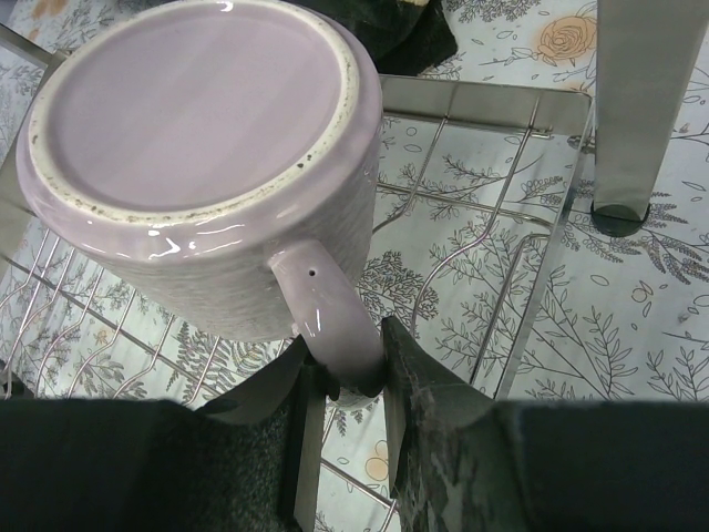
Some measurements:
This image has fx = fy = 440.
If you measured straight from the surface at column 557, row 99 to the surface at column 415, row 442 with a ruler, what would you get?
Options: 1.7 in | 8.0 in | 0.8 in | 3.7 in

8.0 in

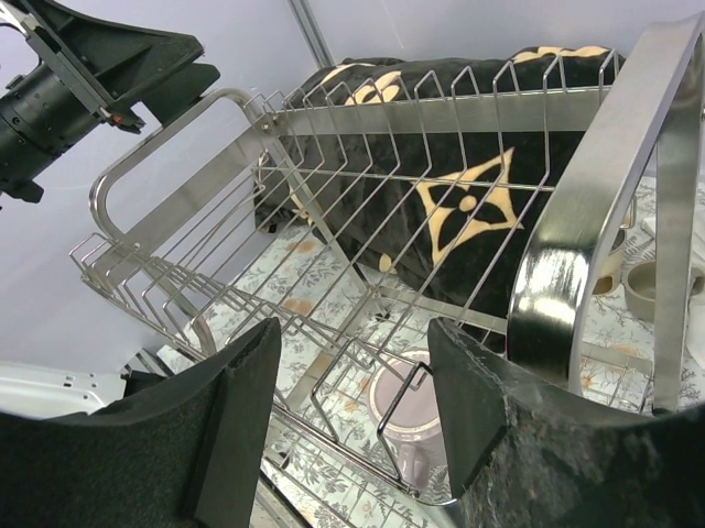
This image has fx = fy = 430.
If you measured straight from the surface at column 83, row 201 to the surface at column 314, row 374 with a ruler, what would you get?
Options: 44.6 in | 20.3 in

20.3 in

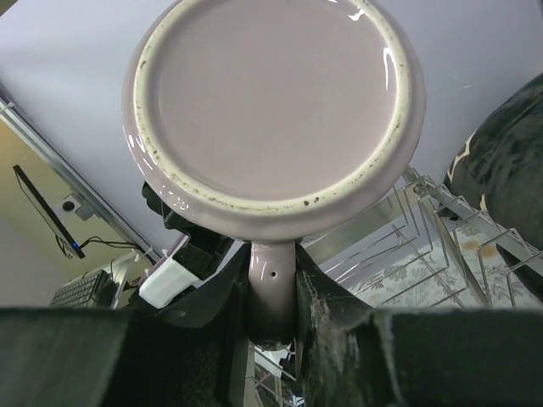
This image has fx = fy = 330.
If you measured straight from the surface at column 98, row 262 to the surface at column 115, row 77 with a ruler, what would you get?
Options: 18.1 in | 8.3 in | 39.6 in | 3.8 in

18.1 in

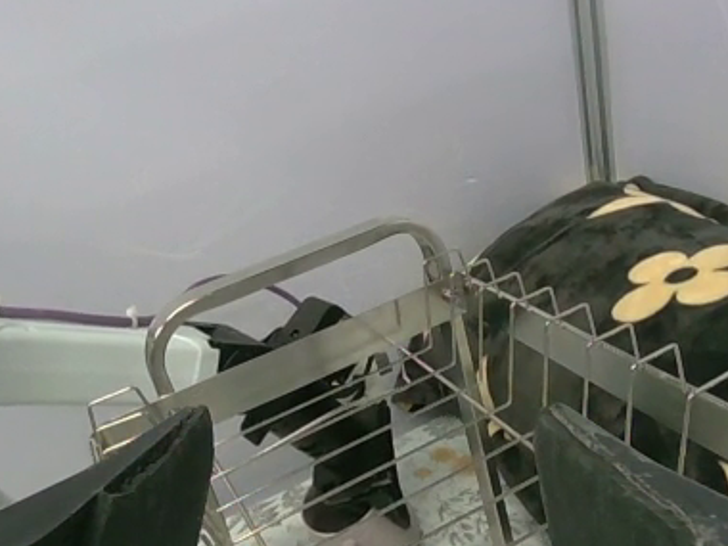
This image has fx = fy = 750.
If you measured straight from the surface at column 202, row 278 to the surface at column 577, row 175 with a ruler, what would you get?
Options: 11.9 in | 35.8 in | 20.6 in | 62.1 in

20.6 in

